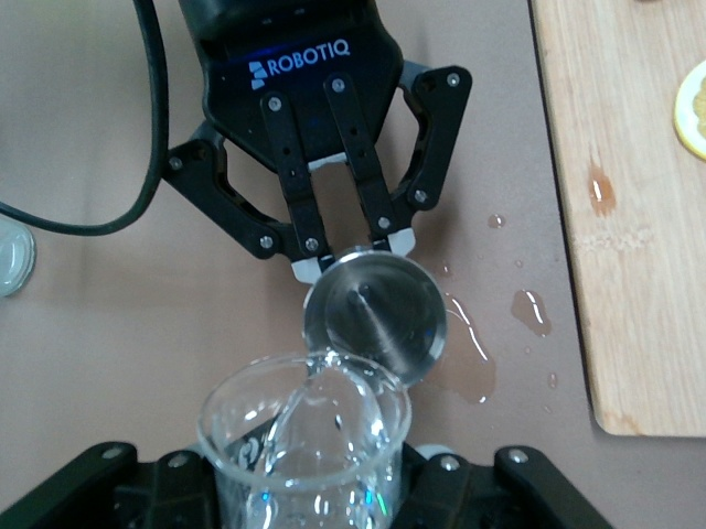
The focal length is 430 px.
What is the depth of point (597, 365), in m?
0.209
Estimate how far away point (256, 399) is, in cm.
13.7
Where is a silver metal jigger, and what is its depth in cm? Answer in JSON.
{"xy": [374, 314], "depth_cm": 14.8}
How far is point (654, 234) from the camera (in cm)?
20.9
